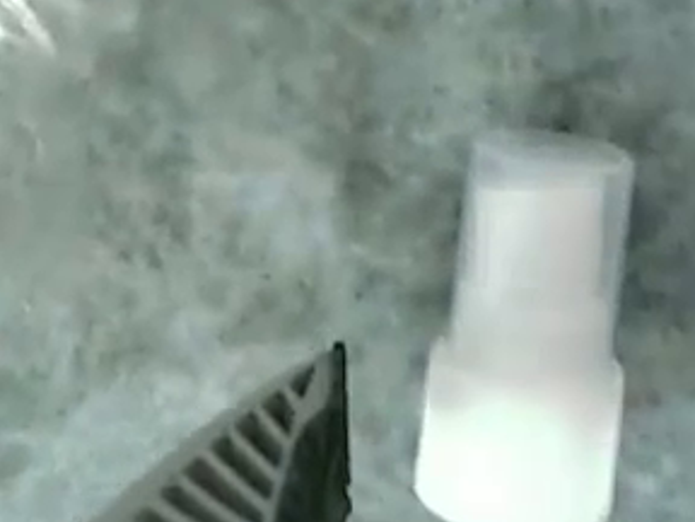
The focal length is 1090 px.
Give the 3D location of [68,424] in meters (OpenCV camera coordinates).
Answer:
(-0.037, 0.022, 0.151)

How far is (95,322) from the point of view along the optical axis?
144mm

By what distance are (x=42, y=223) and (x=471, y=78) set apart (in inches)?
2.21

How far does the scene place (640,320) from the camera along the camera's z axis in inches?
5.22

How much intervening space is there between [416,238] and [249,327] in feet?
0.082

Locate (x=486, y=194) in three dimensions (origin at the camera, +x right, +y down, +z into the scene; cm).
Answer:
(1.5, -0.7, 12.1)

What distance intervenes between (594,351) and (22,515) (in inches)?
3.34

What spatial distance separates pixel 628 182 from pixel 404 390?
0.138ft

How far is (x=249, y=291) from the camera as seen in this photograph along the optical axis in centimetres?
13.9

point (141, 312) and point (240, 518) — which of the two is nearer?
point (240, 518)

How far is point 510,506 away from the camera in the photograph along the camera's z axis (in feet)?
0.410

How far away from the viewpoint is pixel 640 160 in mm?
125

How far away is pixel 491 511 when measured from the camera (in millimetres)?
125

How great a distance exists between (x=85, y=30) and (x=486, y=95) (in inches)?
1.82

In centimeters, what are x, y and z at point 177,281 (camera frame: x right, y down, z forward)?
(-2.1, 0.3, 14.0)

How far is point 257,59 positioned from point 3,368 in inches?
2.16

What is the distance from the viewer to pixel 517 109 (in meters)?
0.125

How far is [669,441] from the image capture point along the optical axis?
0.138 meters

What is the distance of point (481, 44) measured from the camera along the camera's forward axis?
12.3 centimetres
